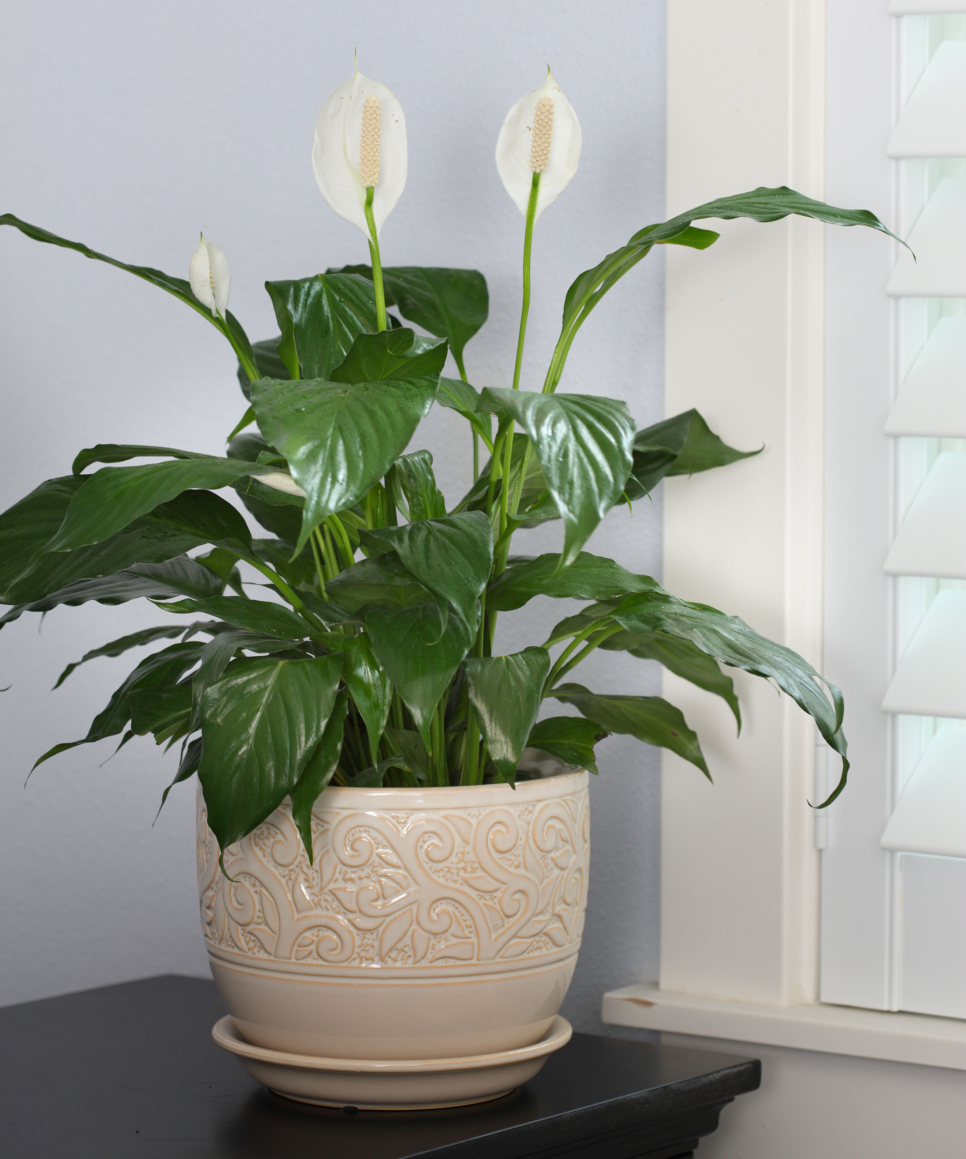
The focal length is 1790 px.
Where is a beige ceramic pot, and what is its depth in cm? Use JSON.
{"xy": [403, 922], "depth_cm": 93.5}
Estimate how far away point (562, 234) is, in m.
1.242
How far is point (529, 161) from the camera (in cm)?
98.9
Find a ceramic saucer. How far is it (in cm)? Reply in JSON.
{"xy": [392, 1073], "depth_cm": 95.5}
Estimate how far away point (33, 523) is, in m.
0.931
